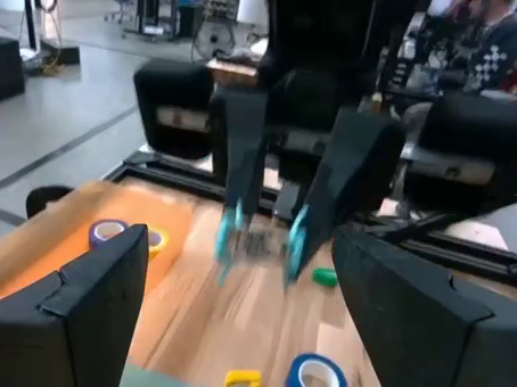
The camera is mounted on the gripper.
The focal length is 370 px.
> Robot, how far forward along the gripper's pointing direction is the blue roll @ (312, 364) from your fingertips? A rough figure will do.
221 mm
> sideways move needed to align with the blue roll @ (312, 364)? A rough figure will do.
right: 104 mm
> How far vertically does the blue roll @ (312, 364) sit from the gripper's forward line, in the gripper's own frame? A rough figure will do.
down: 273 mm
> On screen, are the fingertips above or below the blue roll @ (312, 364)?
above
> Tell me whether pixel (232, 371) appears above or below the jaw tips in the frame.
below
